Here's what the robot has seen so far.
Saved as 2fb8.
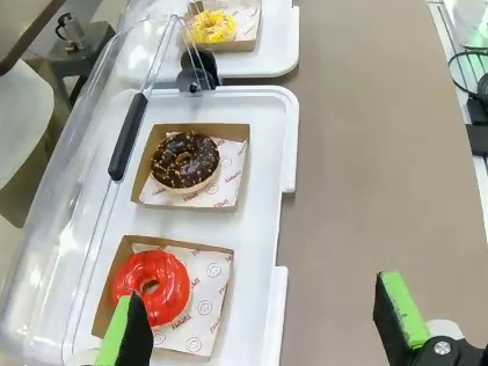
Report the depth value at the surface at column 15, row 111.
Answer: 0.631 m
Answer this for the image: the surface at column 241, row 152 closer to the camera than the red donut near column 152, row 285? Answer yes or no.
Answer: no
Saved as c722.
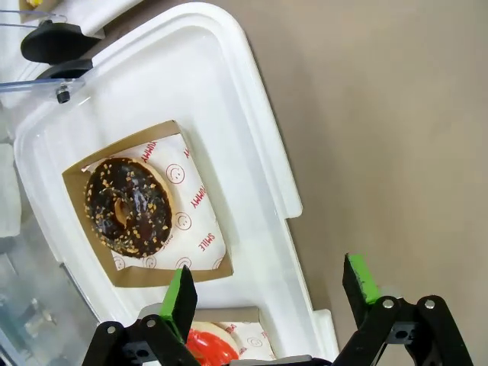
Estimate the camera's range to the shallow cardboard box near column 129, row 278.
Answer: 0.249 m
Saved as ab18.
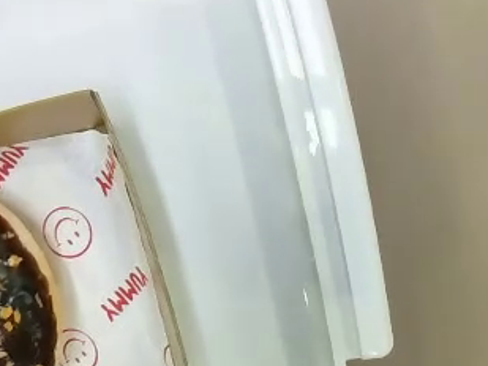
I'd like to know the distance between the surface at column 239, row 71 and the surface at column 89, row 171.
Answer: 0.056 m
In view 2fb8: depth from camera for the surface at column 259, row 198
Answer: 0.533 m
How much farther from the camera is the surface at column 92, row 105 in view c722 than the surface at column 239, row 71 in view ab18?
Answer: 0.032 m
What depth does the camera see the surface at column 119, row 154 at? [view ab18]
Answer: 0.176 m
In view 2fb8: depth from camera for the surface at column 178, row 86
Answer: 0.616 m
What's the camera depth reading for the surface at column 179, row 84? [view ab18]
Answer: 0.174 m
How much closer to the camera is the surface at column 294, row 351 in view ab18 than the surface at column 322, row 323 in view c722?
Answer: 0.051 m
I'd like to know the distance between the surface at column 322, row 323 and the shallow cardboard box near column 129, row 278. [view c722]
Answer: 0.196 m
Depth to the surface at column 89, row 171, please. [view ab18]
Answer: 0.177 m
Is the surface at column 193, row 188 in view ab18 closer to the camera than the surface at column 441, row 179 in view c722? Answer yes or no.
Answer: yes
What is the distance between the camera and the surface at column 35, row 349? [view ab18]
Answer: 0.173 m
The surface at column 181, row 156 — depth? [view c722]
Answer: 0.214 m
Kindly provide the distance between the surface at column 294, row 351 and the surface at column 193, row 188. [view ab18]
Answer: 0.068 m
